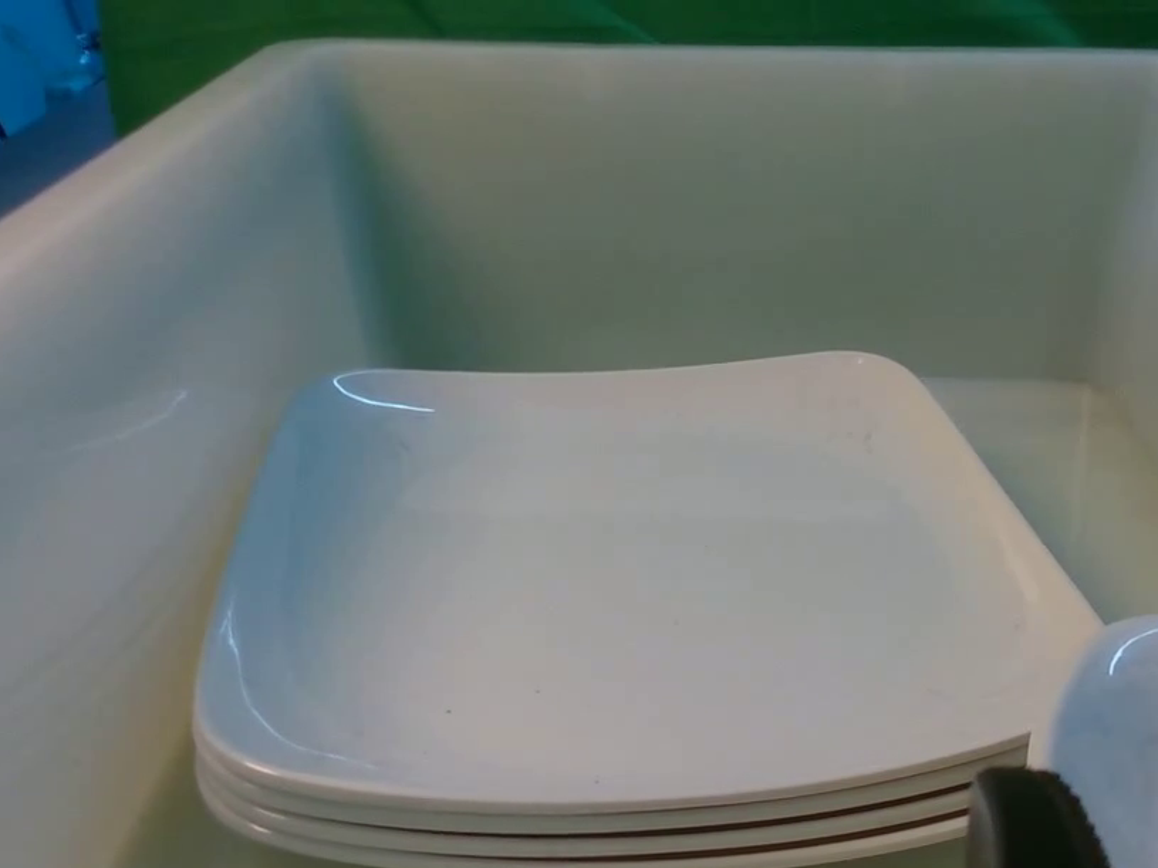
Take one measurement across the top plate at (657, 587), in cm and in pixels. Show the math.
Real size ≈ 23.3 cm
Edges: (218, 601), (1059, 570)
Size in pixels = √((1059 - 218)² + (601 - 570)²) = 842 px
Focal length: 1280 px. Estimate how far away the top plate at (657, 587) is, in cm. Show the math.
Distance from the camera = focal length · real size / size in pixels = 1280 · 23.3 / 842 = 35.4 cm
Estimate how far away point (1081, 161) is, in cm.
54.1
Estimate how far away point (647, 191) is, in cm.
54.0
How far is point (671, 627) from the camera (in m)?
0.366
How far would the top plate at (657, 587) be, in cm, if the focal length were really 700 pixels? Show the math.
Distance from the camera = focal length · real size / size in pixels = 700 · 23.3 / 842 = 19.4 cm
